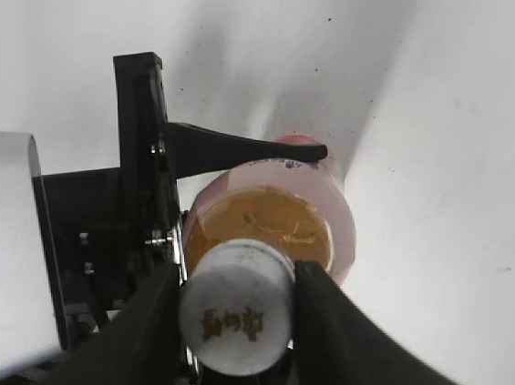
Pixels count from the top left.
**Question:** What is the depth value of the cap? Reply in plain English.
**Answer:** The distance from the camera to the cap is 99 mm.

